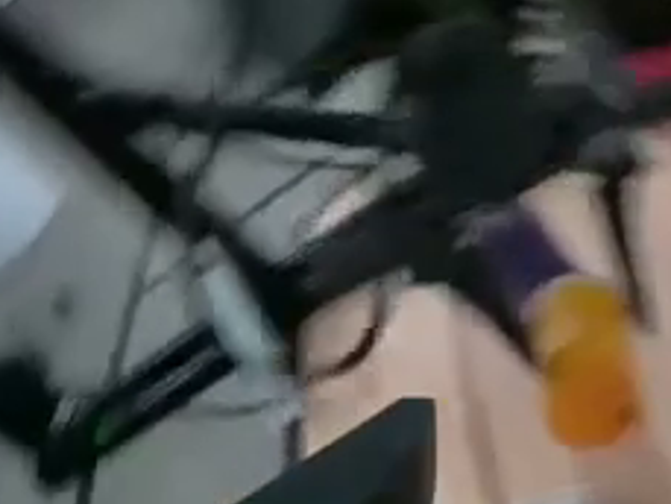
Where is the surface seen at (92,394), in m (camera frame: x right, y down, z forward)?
(-0.210, 0.128, 0.913)

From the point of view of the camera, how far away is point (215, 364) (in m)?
0.84

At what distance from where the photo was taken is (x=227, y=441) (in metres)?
2.57

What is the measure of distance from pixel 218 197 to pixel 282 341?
12.5 cm

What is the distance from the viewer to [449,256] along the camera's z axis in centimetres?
40.2

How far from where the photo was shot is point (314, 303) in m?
0.81

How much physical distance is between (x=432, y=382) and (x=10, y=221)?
175.28 inches

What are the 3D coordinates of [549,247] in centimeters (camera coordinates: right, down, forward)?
(11.8, -0.2, 51.7)

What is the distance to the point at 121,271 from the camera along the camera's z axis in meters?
3.99

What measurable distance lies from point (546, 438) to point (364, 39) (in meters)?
0.27

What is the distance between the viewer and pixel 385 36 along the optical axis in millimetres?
363

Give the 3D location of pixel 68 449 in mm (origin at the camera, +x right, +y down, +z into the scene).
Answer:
(-220, 170, 874)

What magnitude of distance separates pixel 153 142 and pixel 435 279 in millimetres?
373

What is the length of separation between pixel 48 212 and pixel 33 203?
8.7 cm

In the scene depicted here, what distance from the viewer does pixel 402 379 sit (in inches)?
25.69

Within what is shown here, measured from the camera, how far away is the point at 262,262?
786 millimetres

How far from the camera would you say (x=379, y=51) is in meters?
0.37

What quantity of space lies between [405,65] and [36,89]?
38.8 cm
